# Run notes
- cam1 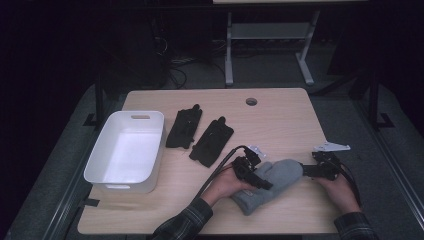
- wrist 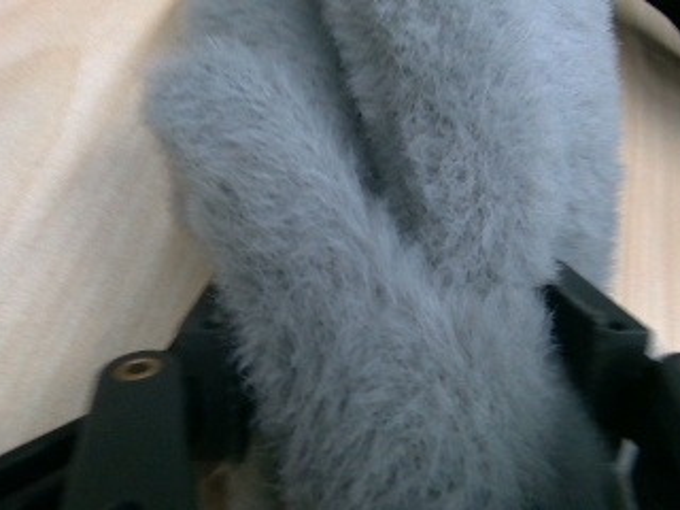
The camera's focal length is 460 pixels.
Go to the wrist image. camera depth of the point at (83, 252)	10.3 centimetres
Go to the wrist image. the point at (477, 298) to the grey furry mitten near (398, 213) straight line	1.9 centimetres
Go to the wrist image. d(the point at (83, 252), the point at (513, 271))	9.0 centimetres
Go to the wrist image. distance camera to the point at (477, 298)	7.6 centimetres
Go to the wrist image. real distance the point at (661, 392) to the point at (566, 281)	2.5 centimetres
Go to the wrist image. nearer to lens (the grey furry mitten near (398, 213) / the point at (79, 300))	The grey furry mitten near (398, 213)
